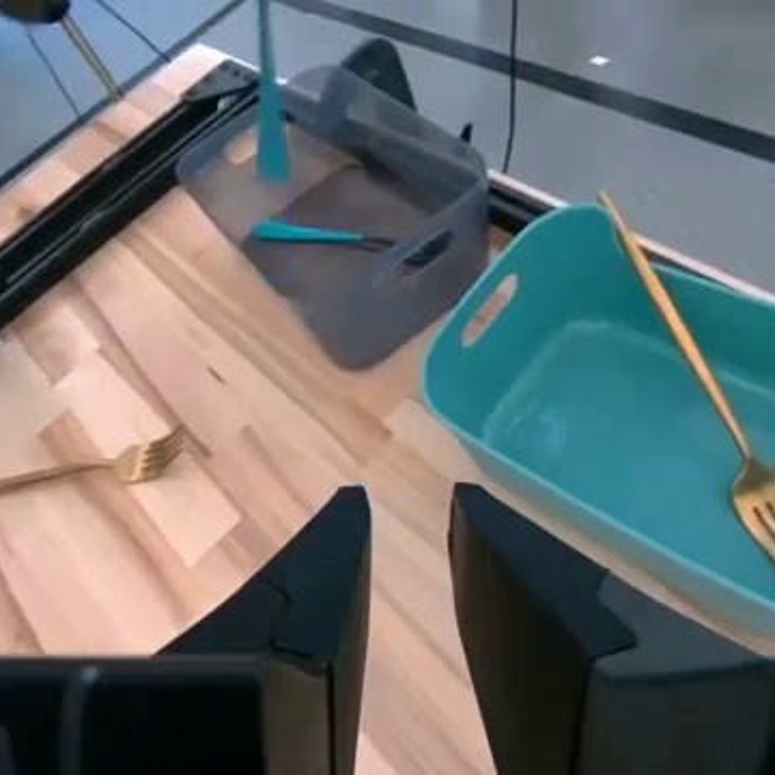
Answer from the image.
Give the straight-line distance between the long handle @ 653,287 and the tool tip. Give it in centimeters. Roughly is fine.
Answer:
about 28 cm
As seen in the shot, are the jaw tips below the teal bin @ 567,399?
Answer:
yes
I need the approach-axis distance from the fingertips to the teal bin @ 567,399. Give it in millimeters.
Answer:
about 258 mm
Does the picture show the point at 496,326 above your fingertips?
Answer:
yes
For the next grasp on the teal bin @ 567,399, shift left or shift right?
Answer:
right
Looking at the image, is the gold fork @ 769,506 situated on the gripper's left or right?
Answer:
right
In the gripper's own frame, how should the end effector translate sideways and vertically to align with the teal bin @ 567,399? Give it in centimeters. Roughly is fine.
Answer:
11 cm to the right and 8 cm down
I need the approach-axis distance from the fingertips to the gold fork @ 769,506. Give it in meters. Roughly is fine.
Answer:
about 0.18 m
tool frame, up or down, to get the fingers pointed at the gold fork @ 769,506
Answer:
down
